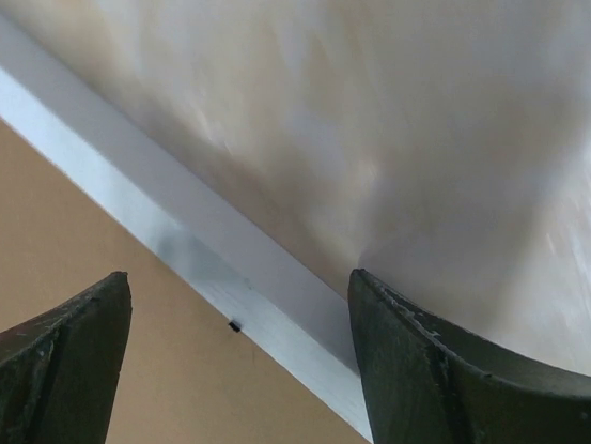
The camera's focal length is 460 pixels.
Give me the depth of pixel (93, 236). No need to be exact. approx. 19 cm
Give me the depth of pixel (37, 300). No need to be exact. approx. 23 cm
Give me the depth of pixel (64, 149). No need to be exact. approx. 15 cm
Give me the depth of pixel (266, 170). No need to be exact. approx. 15 cm
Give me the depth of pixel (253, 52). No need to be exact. approx. 14 cm
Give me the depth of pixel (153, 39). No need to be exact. approx. 15 cm
